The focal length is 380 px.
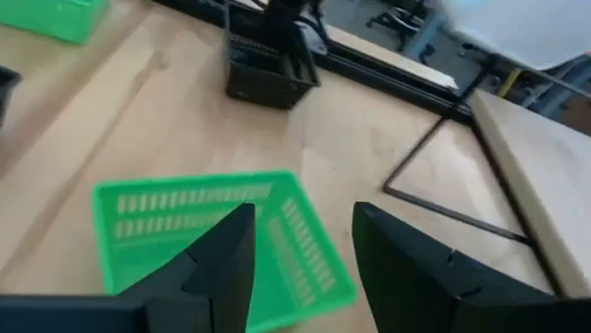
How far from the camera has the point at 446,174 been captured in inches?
20.36

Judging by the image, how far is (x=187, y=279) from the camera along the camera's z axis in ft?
0.204

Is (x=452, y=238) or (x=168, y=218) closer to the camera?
(x=168, y=218)

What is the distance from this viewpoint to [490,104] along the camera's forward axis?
0.326 meters

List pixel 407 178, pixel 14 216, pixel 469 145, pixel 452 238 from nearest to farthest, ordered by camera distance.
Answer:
pixel 14 216 → pixel 452 238 → pixel 407 178 → pixel 469 145

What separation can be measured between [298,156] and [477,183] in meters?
0.272

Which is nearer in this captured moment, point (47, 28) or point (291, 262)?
point (291, 262)

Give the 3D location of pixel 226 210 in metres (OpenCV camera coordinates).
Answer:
(-0.055, 0.035, 0.300)

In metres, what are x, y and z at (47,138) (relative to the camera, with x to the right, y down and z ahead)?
(-0.206, -0.023, 0.297)

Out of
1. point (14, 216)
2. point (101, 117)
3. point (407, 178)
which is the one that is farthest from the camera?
point (407, 178)

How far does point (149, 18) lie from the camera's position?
48.7 cm

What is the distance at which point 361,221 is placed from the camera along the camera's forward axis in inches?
3.89

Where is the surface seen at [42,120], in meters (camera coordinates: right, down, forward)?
(-0.217, -0.040, 0.307)

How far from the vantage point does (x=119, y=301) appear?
0.034 metres

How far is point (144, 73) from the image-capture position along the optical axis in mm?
406

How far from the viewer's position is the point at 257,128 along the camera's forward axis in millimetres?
421

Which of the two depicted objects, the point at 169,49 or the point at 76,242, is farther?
the point at 169,49

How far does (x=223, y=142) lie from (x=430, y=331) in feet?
1.095

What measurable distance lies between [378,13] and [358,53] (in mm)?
3270

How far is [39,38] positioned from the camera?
374mm

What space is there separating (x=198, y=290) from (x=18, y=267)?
0.773 ft

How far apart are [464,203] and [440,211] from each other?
0.054 metres

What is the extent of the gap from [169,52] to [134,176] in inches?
8.21
